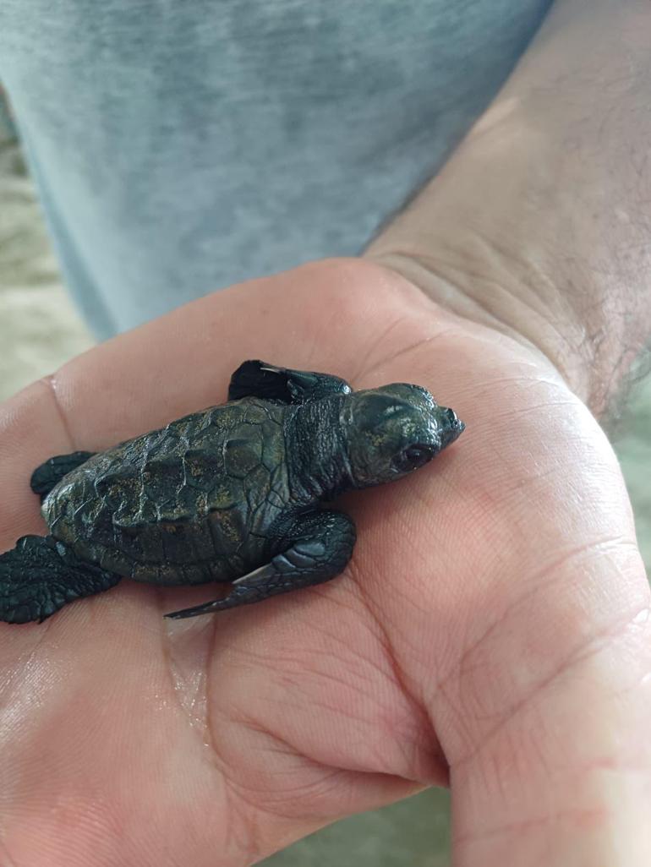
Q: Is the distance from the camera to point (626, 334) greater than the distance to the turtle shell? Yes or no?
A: Yes.
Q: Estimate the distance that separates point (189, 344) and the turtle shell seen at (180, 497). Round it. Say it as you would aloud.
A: Four centimetres.
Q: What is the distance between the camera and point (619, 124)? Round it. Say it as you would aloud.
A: Nineteen centimetres.
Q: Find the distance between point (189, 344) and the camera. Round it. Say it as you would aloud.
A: Eighteen centimetres.
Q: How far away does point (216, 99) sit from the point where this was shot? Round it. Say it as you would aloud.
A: Twenty-one centimetres.
